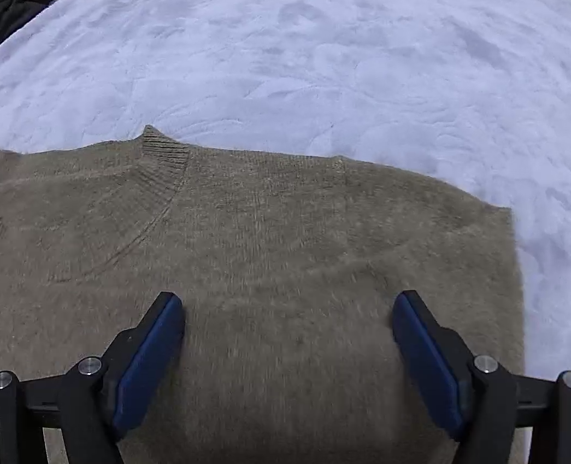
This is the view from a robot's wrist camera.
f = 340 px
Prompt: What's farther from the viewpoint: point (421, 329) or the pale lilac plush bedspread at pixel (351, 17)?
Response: pale lilac plush bedspread at pixel (351, 17)

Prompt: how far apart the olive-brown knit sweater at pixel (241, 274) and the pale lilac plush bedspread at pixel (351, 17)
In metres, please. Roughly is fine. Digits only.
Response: 0.22

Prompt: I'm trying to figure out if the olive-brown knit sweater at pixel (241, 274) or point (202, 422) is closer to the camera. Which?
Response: point (202, 422)

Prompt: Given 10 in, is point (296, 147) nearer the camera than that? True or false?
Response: true

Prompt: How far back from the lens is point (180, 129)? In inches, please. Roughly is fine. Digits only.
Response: 7

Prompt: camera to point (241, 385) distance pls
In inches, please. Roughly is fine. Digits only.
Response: 4

